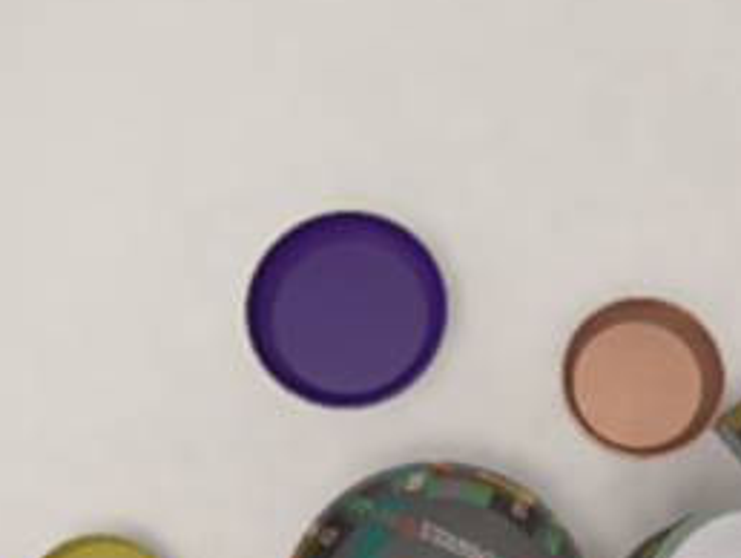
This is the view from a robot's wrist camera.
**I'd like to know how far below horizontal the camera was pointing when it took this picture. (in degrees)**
about 74 degrees

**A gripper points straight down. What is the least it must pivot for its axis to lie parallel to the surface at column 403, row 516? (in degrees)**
about 52 degrees

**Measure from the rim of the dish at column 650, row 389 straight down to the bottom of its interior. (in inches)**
about 0.7 inches

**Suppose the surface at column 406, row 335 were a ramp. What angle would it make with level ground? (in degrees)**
about 1 degree

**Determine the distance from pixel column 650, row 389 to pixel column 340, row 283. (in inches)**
about 5.2 inches

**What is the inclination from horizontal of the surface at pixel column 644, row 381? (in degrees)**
about 0 degrees

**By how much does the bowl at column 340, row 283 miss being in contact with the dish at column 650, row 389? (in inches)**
about 1.8 inches

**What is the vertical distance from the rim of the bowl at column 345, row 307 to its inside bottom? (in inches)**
about 0.6 inches

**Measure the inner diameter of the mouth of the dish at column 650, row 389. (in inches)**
about 2.4 inches

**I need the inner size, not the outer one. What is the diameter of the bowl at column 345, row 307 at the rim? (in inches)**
about 3.1 inches

